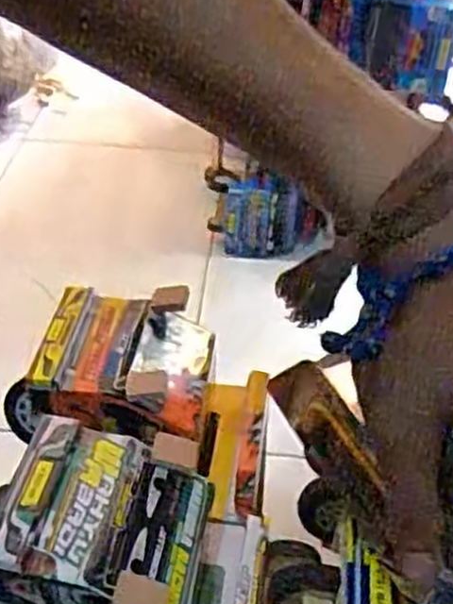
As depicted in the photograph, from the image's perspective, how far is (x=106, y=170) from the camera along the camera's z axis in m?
1.35

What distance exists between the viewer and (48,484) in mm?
367

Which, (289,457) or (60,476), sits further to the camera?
(289,457)

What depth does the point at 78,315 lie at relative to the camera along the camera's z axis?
49.3 centimetres

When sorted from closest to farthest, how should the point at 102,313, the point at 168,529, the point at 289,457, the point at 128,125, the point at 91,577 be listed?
the point at 91,577
the point at 168,529
the point at 102,313
the point at 289,457
the point at 128,125

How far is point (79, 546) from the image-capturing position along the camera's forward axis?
345mm

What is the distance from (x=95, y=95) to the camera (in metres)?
1.53

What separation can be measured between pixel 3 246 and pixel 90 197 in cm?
17.2

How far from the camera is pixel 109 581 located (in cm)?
33.2

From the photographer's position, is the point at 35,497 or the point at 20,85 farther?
the point at 20,85

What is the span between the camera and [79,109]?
154.5 centimetres

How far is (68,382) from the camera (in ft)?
1.46

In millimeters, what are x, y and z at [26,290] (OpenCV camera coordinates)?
(-316, -16, 1190)

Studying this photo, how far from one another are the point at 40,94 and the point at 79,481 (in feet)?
4.26

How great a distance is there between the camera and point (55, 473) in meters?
0.37

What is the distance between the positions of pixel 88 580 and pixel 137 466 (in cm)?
7.4

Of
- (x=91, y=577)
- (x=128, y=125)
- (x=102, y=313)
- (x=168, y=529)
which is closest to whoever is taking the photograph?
(x=91, y=577)

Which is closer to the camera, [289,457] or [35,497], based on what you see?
[35,497]

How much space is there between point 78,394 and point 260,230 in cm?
70.9

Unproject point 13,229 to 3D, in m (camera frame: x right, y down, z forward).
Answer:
(-0.348, -0.113, 1.244)

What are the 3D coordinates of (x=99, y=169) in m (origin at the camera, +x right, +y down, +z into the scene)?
(-0.223, -0.222, 1.352)

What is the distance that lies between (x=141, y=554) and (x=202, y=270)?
2.684 feet

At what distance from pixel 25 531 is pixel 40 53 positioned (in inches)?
50.53
